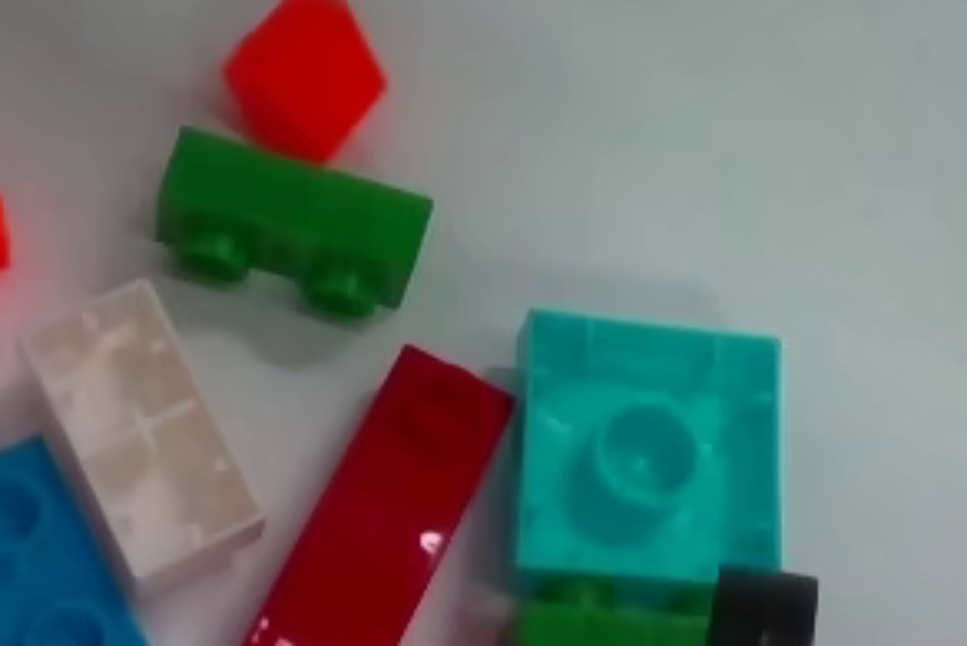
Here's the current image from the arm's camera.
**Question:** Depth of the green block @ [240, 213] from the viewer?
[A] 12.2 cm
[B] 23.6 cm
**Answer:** [B] 23.6 cm

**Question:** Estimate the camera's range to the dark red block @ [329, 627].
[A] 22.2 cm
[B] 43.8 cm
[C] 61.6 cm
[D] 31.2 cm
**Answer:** [A] 22.2 cm

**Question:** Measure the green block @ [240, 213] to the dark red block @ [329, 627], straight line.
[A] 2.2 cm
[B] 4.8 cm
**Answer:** [B] 4.8 cm

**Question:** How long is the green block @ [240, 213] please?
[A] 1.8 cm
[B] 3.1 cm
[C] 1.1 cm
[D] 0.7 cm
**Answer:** [B] 3.1 cm

